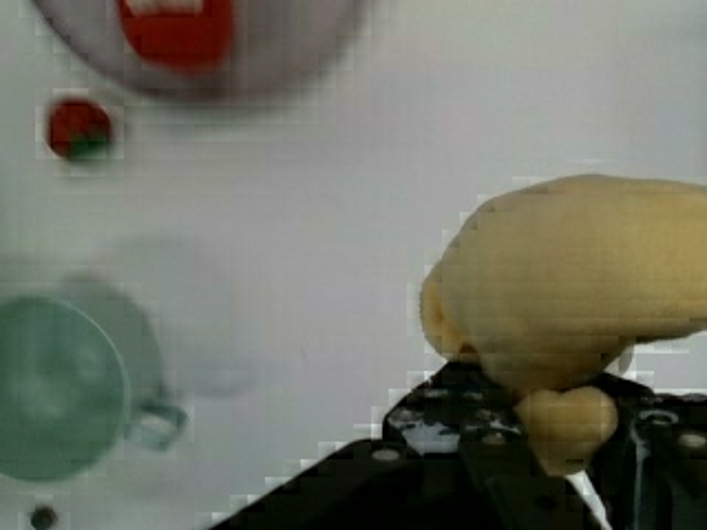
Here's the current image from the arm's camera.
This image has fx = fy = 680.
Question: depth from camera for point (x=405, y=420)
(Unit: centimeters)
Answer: 12.5 centimeters

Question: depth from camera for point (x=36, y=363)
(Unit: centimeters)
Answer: 48.6 centimeters

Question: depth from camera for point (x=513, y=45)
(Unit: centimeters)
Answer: 49.4 centimeters

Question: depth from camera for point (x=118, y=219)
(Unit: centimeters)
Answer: 50.9 centimeters

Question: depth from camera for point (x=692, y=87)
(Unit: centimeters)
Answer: 49.0 centimeters

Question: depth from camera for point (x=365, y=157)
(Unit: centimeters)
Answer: 50.1 centimeters

